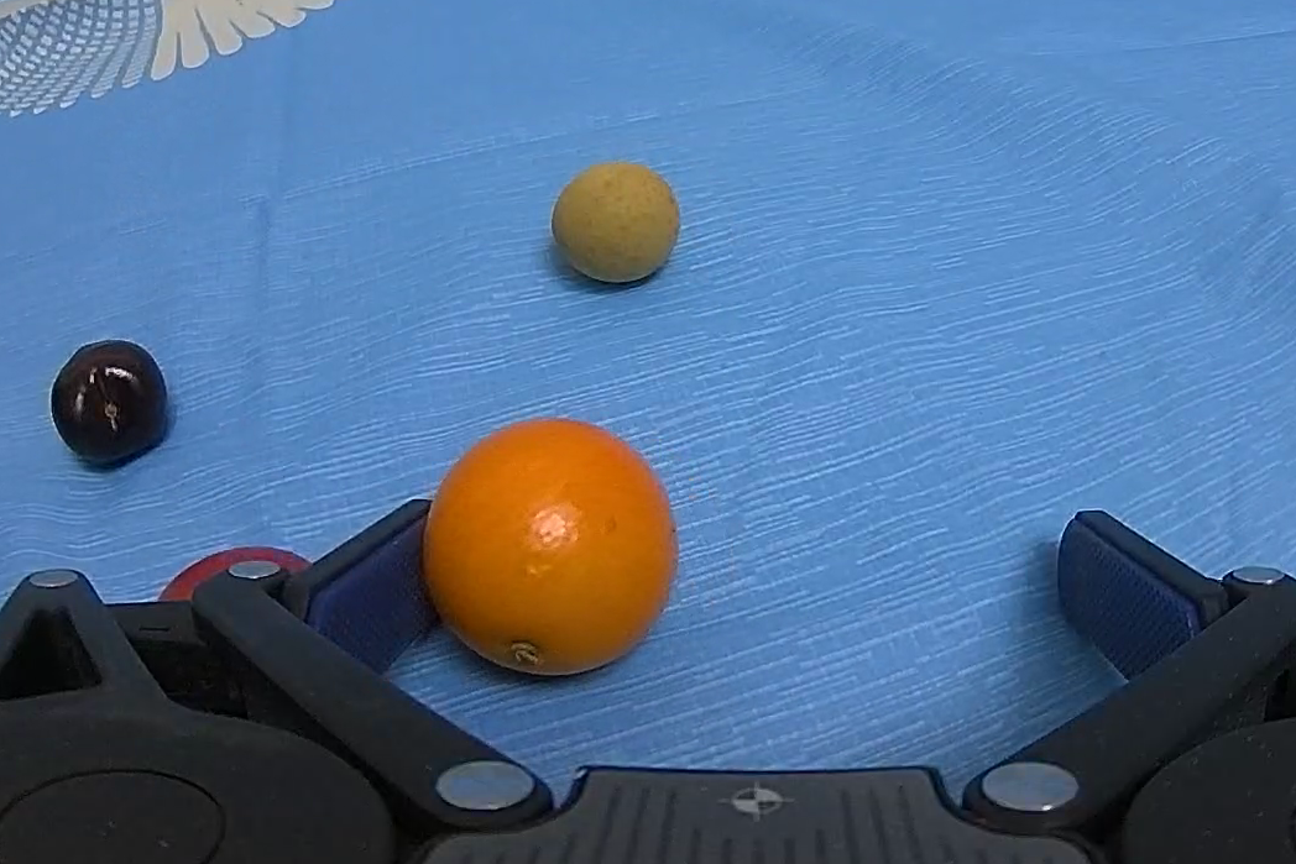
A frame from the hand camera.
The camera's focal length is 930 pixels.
Which is nearer in depth, the orange or the tan round fruit? Answer: The nearer one is the orange.
Can the hand, opened 1.7 inches, get around the tan round fruit? Reply YES or NO. Answer: YES
please estimate depth for the dark cherry Answer: The camera is 5.9 inches from the dark cherry.
